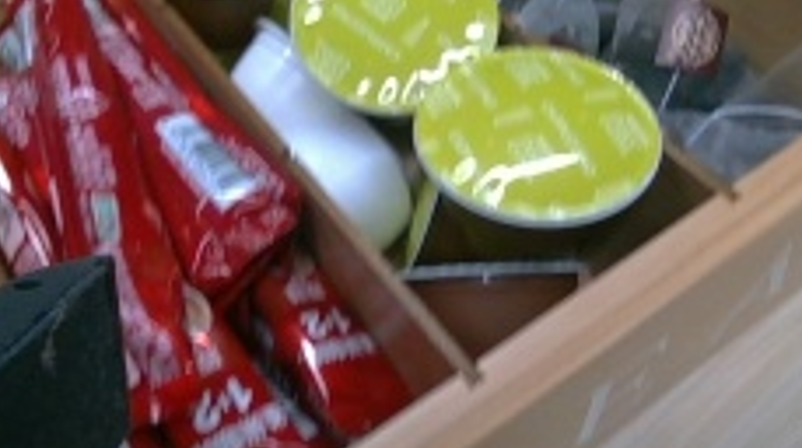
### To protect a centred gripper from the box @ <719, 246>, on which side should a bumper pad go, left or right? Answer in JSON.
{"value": "right"}

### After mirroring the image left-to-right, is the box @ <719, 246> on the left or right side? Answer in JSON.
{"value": "left"}

